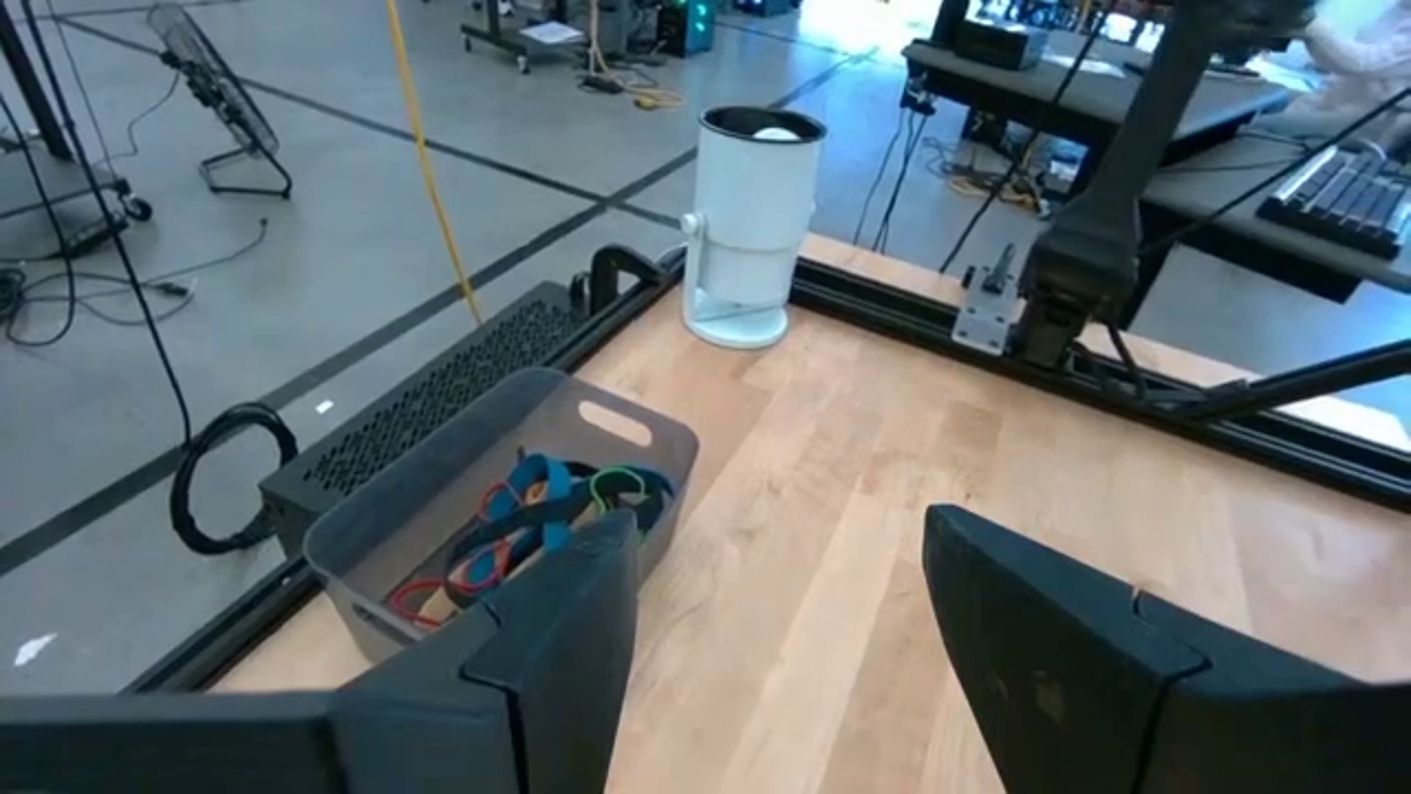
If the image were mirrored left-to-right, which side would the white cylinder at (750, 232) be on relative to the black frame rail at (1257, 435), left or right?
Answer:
Right
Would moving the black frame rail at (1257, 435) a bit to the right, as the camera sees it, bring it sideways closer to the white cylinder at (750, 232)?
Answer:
No
